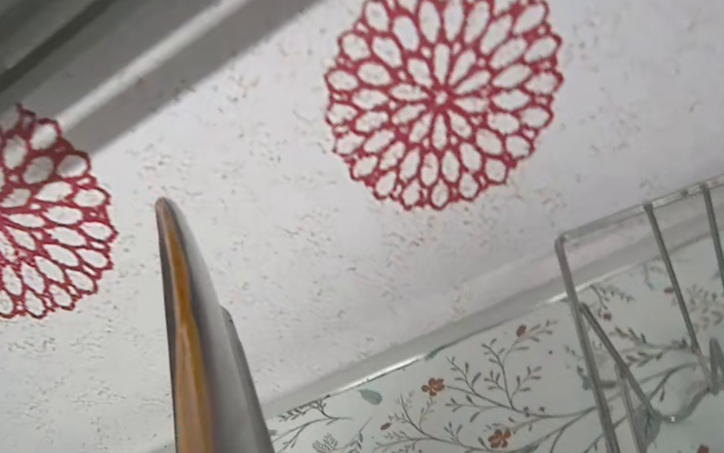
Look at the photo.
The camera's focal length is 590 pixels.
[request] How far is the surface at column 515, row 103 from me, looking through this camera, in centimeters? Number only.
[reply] 46.4
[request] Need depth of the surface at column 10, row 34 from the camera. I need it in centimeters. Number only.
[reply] 27.7
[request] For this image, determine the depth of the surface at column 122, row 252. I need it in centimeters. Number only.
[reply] 49.4
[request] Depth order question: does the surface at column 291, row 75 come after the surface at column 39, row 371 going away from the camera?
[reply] no
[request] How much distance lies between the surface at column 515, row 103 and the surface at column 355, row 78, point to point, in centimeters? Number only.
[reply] 12.0
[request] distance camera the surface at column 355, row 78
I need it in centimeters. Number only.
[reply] 44.5
